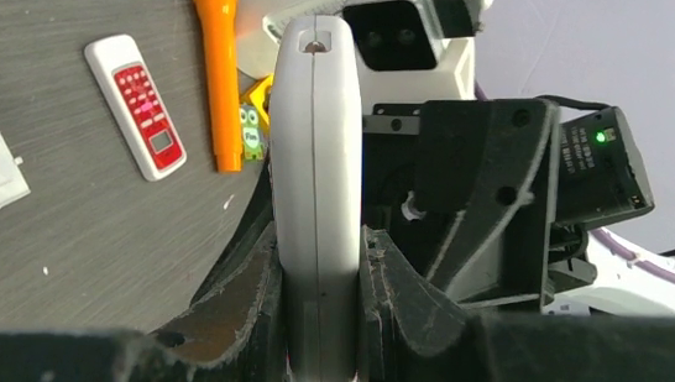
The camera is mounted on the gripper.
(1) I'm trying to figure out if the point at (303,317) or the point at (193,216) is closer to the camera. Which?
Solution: the point at (303,317)
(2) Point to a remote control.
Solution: (317,155)
